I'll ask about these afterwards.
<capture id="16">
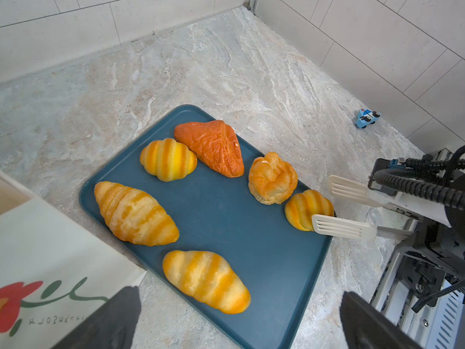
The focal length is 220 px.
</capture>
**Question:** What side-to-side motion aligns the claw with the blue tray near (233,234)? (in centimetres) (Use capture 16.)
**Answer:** 0.9 centimetres to the left

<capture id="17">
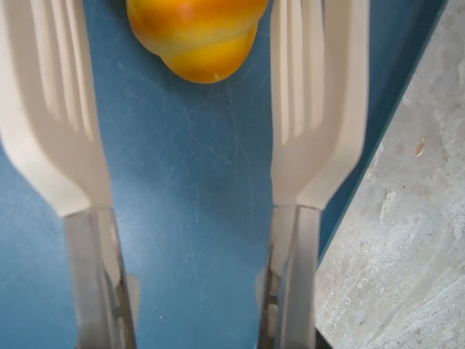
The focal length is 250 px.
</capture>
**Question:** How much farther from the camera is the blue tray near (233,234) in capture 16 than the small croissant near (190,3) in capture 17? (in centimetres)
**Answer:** 27.7 centimetres

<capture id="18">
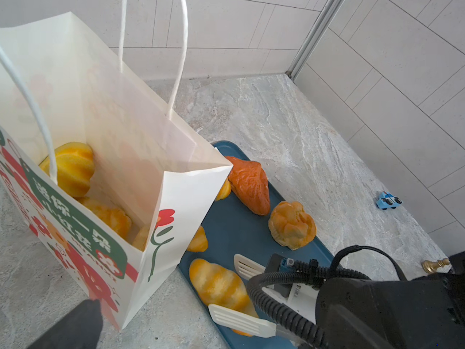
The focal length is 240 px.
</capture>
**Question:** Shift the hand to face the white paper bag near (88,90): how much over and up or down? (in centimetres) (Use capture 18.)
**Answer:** 14.1 centimetres to the left, 4.0 centimetres up

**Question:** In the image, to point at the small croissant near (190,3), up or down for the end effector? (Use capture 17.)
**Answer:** Up

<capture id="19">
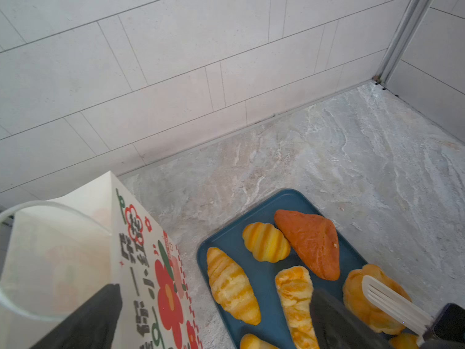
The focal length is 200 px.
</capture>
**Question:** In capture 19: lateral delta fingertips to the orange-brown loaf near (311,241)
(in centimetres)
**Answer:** 17.6 centimetres to the right

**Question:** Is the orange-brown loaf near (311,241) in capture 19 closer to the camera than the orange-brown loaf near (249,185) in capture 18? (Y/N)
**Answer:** Y

